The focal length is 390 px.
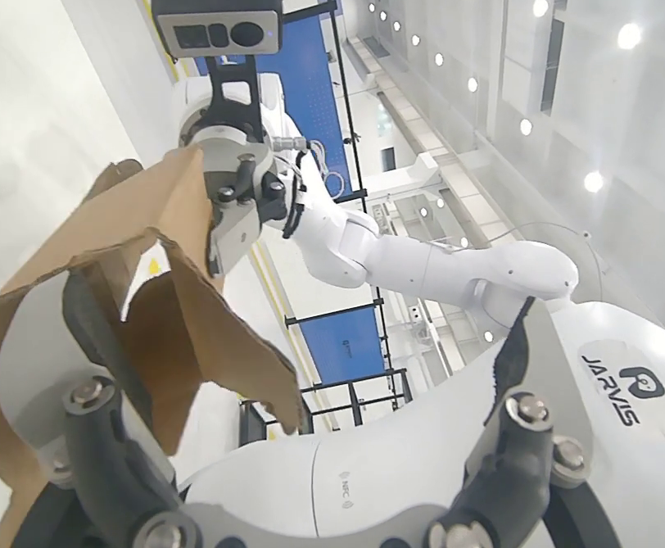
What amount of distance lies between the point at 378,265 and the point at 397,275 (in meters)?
0.033

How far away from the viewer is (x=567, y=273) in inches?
20.57

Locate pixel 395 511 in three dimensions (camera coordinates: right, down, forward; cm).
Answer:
(6.4, 24.1, 39.1)

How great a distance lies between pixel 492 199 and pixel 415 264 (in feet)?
19.524

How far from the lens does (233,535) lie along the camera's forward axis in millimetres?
60

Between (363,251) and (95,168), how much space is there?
36.7 cm

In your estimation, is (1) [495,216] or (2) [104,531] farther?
(1) [495,216]

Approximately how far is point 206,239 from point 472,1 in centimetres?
684.9

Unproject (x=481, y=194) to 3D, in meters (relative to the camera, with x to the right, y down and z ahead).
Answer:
(2.298, -1.221, 6.101)

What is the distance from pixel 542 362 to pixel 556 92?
5.714 meters

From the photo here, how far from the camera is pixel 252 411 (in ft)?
8.874

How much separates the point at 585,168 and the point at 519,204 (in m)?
1.055

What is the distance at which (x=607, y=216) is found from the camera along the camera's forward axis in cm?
449.0

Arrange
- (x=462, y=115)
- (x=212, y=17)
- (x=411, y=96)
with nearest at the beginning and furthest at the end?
1. (x=212, y=17)
2. (x=462, y=115)
3. (x=411, y=96)

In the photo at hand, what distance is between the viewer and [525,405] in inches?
3.14

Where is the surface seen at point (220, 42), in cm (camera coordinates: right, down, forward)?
(-6.1, -12.6, 21.0)

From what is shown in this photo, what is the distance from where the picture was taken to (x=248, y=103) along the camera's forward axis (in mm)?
292

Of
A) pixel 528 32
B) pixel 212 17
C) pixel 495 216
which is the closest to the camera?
pixel 212 17

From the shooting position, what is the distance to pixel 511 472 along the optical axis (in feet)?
0.218

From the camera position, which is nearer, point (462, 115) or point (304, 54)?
point (304, 54)

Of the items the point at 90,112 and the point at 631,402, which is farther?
the point at 90,112

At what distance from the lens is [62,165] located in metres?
0.425

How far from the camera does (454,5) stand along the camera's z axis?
230.88 inches
